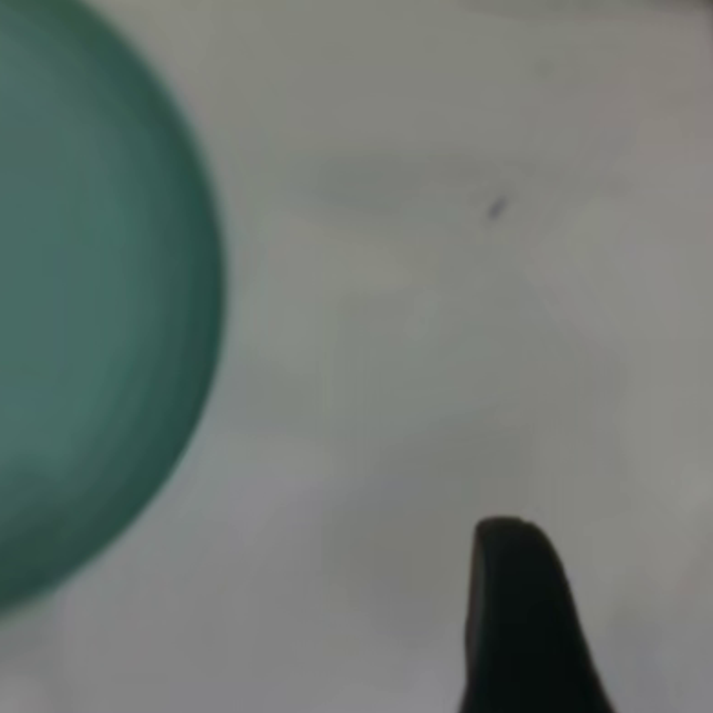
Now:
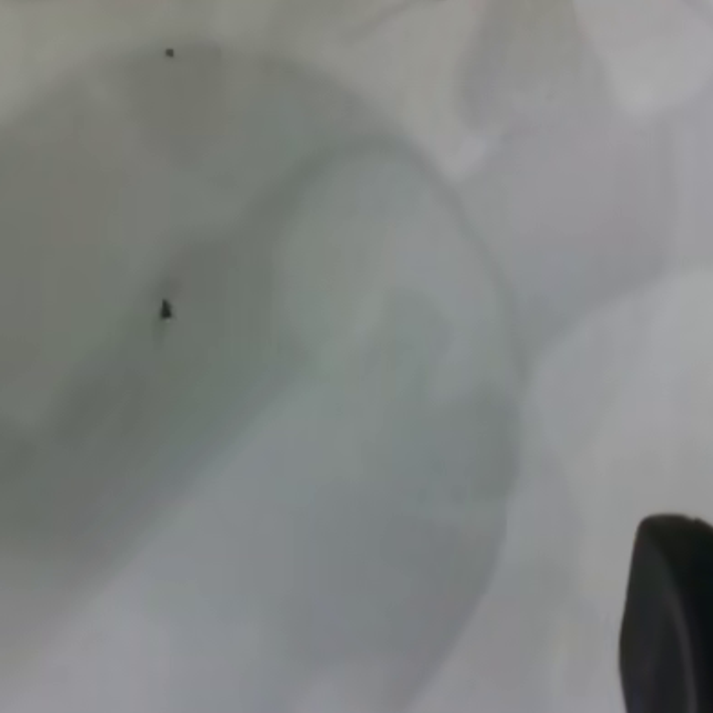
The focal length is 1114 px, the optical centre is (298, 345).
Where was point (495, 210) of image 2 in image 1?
out of view
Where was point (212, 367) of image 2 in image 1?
[525, 265]
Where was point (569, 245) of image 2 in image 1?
out of view
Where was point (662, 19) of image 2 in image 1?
out of view
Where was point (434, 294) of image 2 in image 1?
[689, 294]
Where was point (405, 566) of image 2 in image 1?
[618, 463]
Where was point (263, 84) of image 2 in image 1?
[606, 114]
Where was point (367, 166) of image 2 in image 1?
[662, 191]
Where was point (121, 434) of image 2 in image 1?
[461, 276]
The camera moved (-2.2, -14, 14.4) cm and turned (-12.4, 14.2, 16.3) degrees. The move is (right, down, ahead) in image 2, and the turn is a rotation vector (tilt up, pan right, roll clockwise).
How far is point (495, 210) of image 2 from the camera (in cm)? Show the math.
Same point in image 1: out of view, so can't triangulate
Depth by eye ≈ 36.7 cm
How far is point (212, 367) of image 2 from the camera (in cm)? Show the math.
Same point in image 1: (525, 265)
Lens distortion: small
With the camera's turn undone = (525, 265) rotated by (12.4, -14.2, -16.3) degrees = (185, -3)
Shift in y = -3 - 367 = -370 px
Pixels from centre = -3 - 345 = -348 px
Depth = (focal length * move down - pixels from centre * move ahead) / shift = (1114 * (-14) - (-348) * 14.4) / (-370) = (-15596 - (-5011.2)) / (-370) = -10584.8 / (-370) = 28.6 cm
